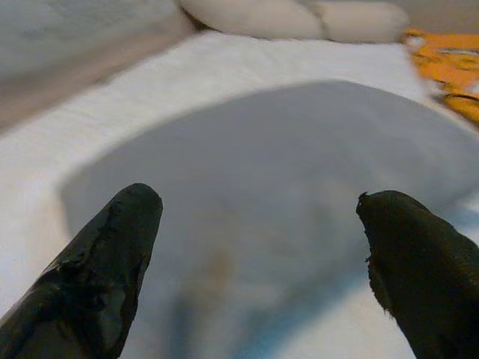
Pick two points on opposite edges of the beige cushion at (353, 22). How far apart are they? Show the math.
Real size: about 26.1 cm
Endpoints: (322, 22), (408, 22)
Size in the image = 408 - 322 = 86 px
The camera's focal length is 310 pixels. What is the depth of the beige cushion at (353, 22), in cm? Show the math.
Depth = focal length * real size / size in the image = 310 * 26.1 / 86 = 94.1 cm
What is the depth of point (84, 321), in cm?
5.7
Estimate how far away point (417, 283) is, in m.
0.072
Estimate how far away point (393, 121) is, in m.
0.276
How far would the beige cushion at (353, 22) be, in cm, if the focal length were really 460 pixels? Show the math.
Depth = focal length * real size / size in the image = 460 * 26.1 / 86 = 139.6 cm
